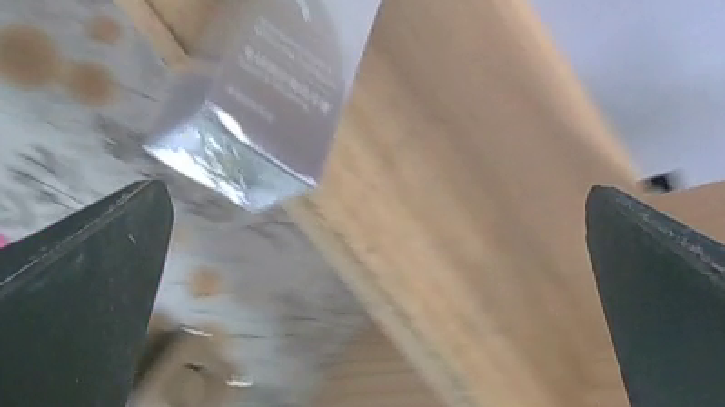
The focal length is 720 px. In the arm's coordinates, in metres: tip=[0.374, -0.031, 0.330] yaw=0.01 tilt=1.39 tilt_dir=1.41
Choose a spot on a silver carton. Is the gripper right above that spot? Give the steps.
Silver carton: at (248, 122)
Going straight down, the gripper lands at: (161, 274)
Gap right in the image ≈ 0.001 m
Gap up in the image ≈ 0.037 m
Image right, in the arm's axes = (cos(yaw), sin(yaw)) = (cos(0.01), sin(0.01)) = (1.000, 0.010)
Image up, in the arm's axes = (-sin(yaw), cos(yaw)) = (-0.010, 1.000)
Move = gap right * image right + gap up * image up = 0.001 * (1.000, 0.010) + 0.037 * (-0.010, 1.000) = (0.001, 0.037) m
Goal = tip + move = (0.374, -0.031) + (0.001, 0.037) = (0.375, 0.006) m
Distance to move = sqrt(0.001^2 + 0.037^2) = 0.037 m
Lined up (within 0.02 m)? 0.037 >= 0.02, so no
